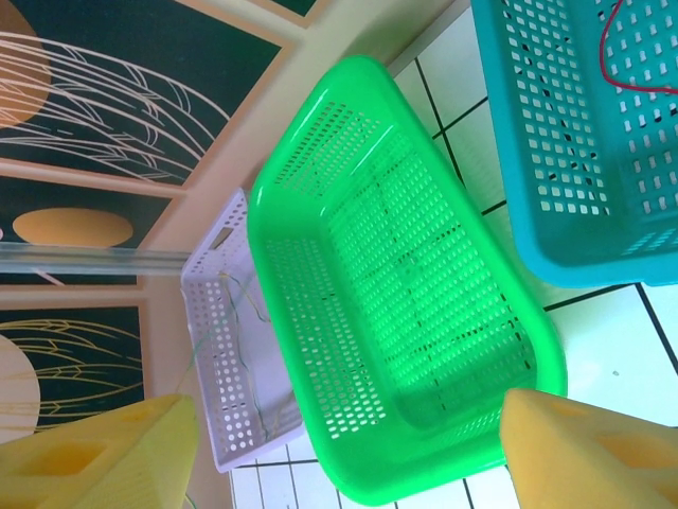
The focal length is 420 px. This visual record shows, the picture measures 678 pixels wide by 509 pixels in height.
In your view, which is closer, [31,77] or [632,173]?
[632,173]

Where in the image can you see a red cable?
(602, 53)

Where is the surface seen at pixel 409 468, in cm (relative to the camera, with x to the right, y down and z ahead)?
(5.7, 16.8, 33.5)

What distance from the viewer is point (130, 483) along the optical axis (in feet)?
0.222

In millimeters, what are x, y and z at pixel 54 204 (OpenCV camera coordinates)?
(-437, -84, 637)

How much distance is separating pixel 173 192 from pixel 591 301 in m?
0.606

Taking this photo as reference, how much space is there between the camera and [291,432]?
1.526 feet

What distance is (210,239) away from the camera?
66.5 cm

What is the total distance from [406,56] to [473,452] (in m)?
0.413

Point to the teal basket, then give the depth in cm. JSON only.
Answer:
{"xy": [572, 159], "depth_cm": 28.7}

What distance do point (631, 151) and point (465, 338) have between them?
0.203 meters

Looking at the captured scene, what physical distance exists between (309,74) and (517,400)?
0.494 metres

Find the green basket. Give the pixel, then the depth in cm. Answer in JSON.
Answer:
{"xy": [318, 159], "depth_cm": 49.7}

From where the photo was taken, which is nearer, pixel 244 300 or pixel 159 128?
pixel 159 128

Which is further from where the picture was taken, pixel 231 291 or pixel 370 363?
pixel 231 291

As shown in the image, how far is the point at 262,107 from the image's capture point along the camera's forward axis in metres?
0.541

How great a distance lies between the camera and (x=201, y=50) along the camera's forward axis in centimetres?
43.9

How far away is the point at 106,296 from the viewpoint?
2.666 feet

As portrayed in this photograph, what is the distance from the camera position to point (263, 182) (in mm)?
508

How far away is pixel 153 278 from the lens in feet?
2.898
